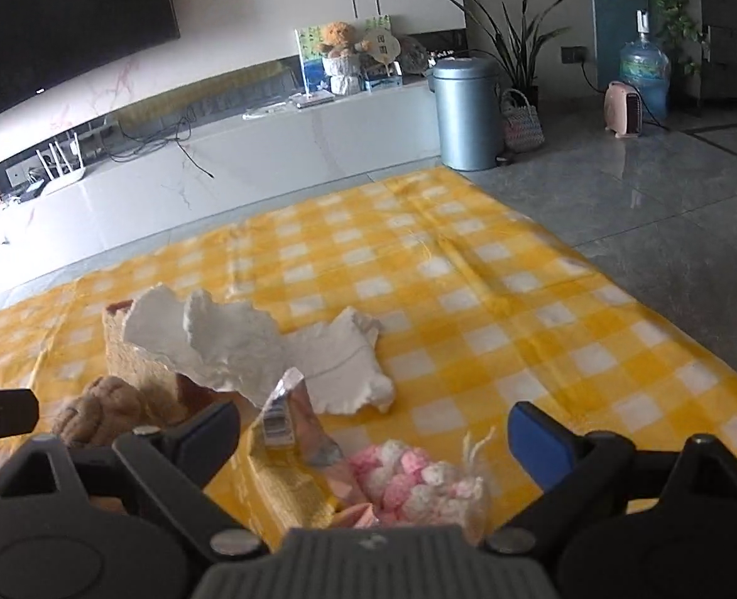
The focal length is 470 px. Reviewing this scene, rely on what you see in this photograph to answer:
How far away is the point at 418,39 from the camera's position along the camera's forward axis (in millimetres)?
1740

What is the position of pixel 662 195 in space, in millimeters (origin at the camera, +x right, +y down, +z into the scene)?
(962, -340, 1297)

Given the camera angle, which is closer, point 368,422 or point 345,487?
point 345,487

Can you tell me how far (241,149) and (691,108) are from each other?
7.596 ft

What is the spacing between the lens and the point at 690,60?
1815 millimetres

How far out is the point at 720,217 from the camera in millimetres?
1132

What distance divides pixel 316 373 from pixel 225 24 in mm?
1682

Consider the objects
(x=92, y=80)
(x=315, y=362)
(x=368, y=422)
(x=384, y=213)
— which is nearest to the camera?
(x=368, y=422)

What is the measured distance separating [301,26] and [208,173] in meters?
0.683

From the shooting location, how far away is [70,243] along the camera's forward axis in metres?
1.530

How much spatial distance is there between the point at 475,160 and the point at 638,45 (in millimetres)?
1250

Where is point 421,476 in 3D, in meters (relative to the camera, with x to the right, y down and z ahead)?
(0.026, 0.089, 0.223)

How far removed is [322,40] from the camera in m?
1.608

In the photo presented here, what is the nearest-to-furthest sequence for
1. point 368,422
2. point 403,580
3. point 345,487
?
point 403,580 → point 345,487 → point 368,422

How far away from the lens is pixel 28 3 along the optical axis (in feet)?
3.648

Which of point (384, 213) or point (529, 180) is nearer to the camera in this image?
point (384, 213)

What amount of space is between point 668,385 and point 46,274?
1956mm

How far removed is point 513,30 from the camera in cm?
170.9

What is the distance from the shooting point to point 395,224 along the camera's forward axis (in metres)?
0.508

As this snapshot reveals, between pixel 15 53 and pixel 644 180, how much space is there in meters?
2.339

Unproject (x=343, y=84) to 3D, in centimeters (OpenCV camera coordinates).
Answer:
(-9.7, -80.8, 164.1)

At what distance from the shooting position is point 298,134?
1.597 meters

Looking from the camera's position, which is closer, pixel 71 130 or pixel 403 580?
pixel 403 580
